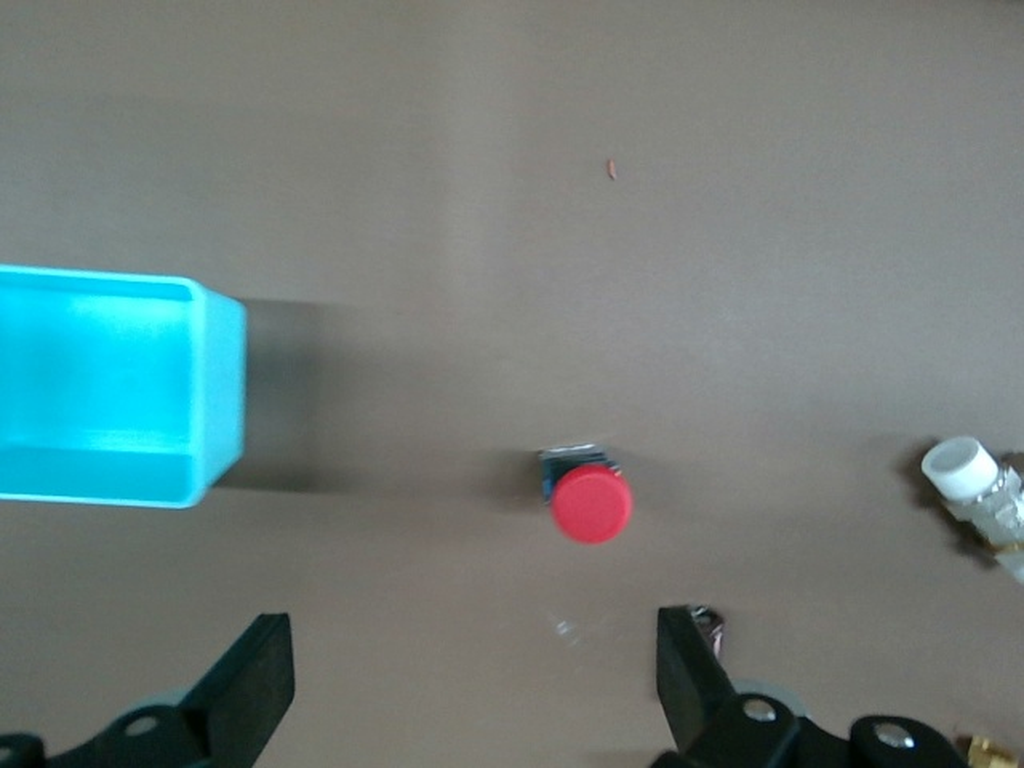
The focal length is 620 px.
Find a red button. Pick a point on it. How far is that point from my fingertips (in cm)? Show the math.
Where the fingertips would meet: at (478, 625), depth ≈ 16.4 cm
Red button: at (592, 500), depth ≈ 29.5 cm
Ahead = object depth - fingertip depth = 29.5 - 16.4 = 13.1 cm
Right of the fingertips ≈ 4.6 cm
Down from the fingertips ≈ -1.1 cm
Straight-line distance = √(ahead² + right² + down²) = √(13.1² + 4.6² + (-1.1)²) = 13.9 cm
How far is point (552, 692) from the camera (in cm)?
38.4
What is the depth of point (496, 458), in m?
0.368
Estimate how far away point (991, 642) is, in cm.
39.5
